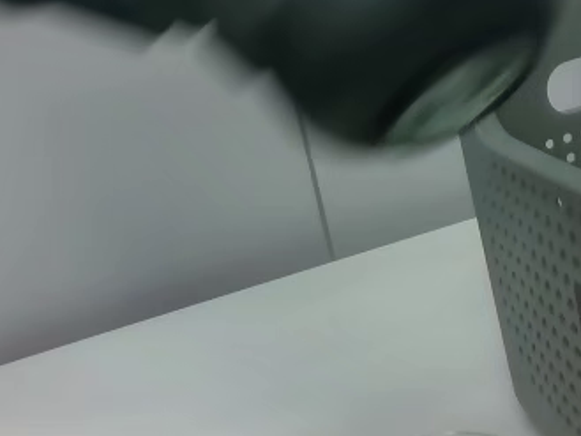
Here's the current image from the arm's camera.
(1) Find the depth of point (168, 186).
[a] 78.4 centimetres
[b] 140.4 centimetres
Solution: [a]
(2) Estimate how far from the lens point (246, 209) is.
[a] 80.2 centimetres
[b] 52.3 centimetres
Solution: [a]
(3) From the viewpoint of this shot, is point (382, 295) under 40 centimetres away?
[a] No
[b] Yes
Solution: [a]
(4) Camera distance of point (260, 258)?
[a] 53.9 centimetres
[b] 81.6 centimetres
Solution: [b]
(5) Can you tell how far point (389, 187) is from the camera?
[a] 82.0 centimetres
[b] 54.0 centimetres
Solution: [a]
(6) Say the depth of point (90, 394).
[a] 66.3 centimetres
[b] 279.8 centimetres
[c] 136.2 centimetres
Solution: [a]
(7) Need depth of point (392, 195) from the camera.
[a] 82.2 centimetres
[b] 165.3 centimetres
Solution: [a]
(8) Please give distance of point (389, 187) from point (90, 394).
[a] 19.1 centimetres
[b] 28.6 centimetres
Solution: [b]
